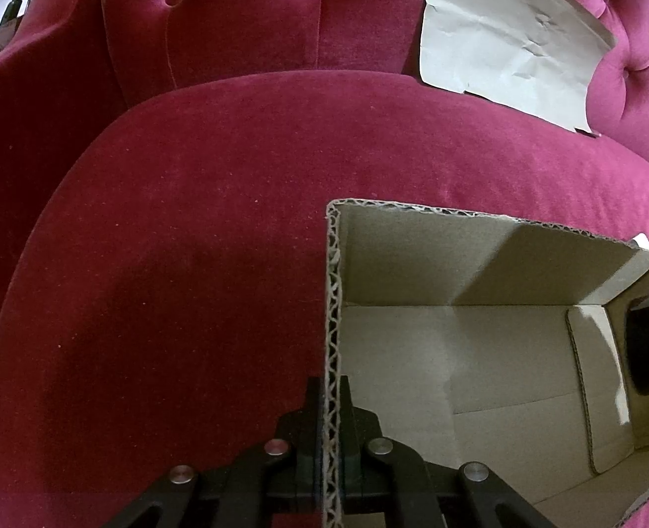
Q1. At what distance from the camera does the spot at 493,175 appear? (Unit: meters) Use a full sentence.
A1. Along the camera's viewing axis, the spot at 493,175 is 0.213 m out.

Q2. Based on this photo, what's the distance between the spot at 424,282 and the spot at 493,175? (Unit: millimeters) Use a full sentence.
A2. The distance separating the spot at 424,282 and the spot at 493,175 is roughly 146 mm.

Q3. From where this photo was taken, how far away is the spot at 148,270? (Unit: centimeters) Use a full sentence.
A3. The camera is separated from the spot at 148,270 by 15.8 cm.

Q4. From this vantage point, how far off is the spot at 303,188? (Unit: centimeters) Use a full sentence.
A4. The range from the camera to the spot at 303,188 is 19.3 cm.

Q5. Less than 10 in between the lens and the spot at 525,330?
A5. yep

